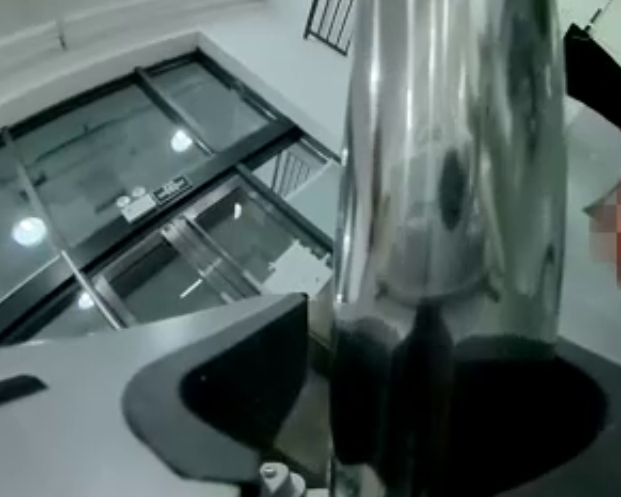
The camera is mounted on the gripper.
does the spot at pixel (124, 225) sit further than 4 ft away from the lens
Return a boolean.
True

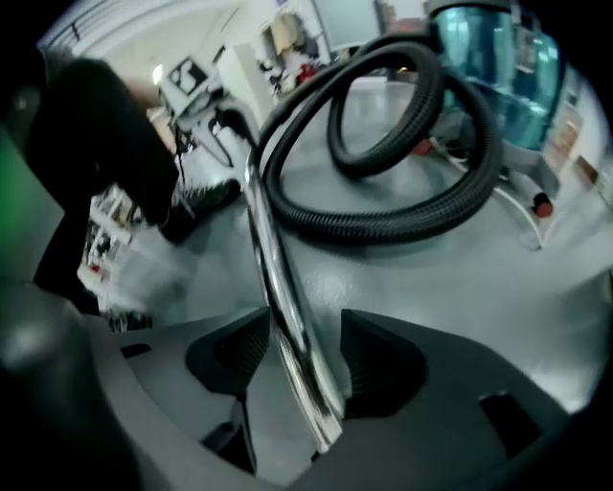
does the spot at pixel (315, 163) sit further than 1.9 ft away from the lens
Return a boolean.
False

